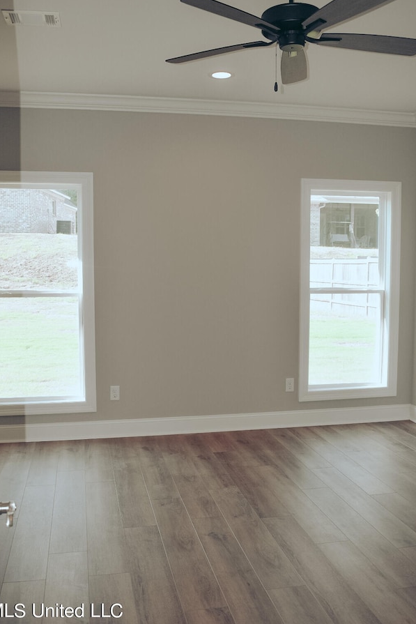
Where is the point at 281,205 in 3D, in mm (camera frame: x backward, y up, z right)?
(-4916, 892, 612)

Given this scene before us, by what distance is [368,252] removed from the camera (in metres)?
5.23

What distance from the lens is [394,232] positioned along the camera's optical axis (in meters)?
5.15

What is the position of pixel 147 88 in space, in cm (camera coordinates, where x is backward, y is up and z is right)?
(-431, 164, -45)

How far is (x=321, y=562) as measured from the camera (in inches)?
111

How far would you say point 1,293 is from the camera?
4.59 meters

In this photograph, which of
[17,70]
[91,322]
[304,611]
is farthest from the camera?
[91,322]

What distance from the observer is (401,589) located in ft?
8.46

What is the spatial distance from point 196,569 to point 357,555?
0.79 metres

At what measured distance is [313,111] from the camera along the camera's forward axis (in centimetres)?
487

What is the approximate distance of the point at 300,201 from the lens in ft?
16.2

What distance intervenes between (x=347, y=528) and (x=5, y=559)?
68.9 inches

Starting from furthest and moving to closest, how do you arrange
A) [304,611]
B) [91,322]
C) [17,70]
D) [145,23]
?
[91,322]
[17,70]
[145,23]
[304,611]

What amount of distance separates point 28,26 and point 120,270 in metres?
1.98

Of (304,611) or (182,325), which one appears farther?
(182,325)

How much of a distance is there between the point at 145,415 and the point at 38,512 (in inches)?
60.2

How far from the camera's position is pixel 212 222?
189 inches

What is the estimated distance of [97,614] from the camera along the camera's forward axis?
7.94ft

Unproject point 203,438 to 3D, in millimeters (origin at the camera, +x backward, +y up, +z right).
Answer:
(-4737, -1018, -34)

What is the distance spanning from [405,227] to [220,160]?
176cm

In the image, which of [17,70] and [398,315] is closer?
[17,70]

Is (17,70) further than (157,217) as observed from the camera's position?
No

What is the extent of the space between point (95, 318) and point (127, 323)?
249mm
